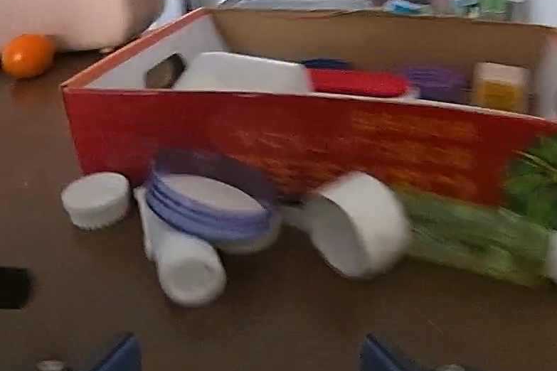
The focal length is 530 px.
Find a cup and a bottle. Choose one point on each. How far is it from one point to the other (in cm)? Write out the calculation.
Cup: pixel (363, 224), depth ≈ 22.3 cm
Bottle: pixel (498, 242), depth ≈ 22.4 cm
Gap in the image plane ≈ 6.6 cm
Depth gap = 22.4 - 22.3 = 0.1 cm
Total distance = sqrt(gap in the image plane^2 + depth gap^2) = sqrt(6.6^2 + 0.1^2) = 6.6 cm
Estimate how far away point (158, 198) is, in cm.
25.0
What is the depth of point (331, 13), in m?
0.44
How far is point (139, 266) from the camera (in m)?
0.27
